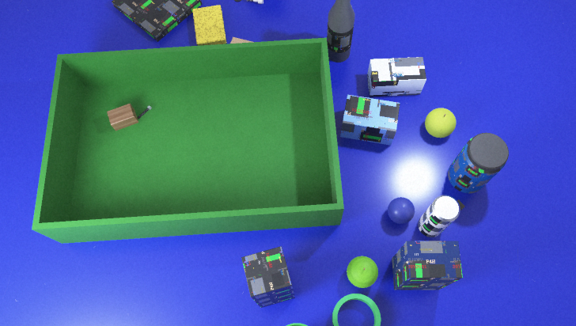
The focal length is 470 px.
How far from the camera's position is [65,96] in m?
1.069

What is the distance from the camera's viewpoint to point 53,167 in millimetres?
995

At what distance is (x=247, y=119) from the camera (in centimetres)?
112.4

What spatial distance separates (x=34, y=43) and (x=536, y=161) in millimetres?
1261

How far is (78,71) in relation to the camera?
1.117 m

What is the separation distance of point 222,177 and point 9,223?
47.2cm

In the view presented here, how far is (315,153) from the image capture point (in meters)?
1.085

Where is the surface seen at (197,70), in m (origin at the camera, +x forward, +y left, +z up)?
(1.134, 0.214, 0.220)

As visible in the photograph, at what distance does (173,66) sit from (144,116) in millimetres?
140

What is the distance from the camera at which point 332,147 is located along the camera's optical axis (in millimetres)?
960

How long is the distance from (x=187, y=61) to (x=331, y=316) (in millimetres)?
648

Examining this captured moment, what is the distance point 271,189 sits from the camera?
1.055 metres

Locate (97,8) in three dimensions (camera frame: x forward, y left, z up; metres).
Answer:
(1.271, 0.501, 0.408)

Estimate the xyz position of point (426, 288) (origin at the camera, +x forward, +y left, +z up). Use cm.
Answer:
(94.1, -27.9, -25.2)

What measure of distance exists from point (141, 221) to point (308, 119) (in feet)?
1.450

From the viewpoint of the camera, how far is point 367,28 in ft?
3.986

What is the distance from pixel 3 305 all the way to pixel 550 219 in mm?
1163

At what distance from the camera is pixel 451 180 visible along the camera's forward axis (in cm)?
103.1
